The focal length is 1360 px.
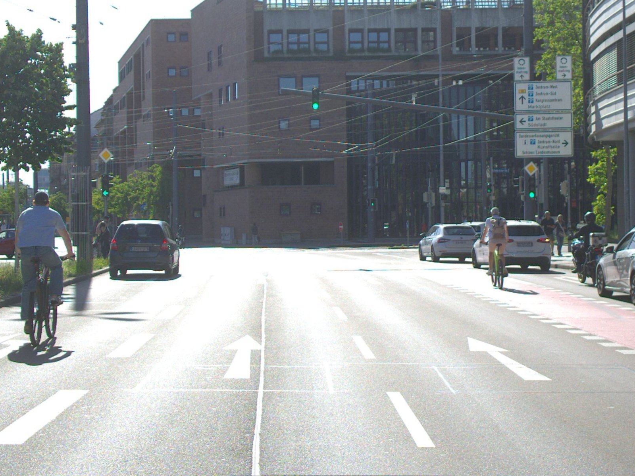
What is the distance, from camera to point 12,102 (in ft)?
102

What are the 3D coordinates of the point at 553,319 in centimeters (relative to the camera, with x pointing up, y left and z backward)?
(-128, -370, -2127)

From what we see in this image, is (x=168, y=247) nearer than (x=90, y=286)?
No

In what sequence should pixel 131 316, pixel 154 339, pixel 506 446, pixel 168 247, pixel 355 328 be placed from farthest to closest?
pixel 168 247 → pixel 131 316 → pixel 355 328 → pixel 154 339 → pixel 506 446

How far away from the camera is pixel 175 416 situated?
10.7 meters

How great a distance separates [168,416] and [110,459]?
182 centimetres

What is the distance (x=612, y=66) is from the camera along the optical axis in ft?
158

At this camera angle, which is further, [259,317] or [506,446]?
[259,317]

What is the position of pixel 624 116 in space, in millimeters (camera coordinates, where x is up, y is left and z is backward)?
(4625, -11706, -51803)

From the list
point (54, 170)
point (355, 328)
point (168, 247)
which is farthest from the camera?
point (168, 247)

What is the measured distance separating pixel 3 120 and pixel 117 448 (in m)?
23.6

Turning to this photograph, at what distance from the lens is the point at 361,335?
18.2m

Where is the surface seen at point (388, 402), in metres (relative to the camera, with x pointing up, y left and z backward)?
(-1.39, -0.60, -11.54)

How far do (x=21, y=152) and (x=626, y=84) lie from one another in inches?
888

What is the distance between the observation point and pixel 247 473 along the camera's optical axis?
832cm

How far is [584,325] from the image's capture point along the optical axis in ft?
67.4

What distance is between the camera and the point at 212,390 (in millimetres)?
12244

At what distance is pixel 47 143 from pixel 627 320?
1599cm

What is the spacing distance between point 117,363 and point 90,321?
5792 mm

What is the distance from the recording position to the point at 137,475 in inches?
326

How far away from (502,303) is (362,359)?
36.1 feet

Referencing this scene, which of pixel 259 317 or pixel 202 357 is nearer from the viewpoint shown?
pixel 202 357

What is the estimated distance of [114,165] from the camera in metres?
49.5
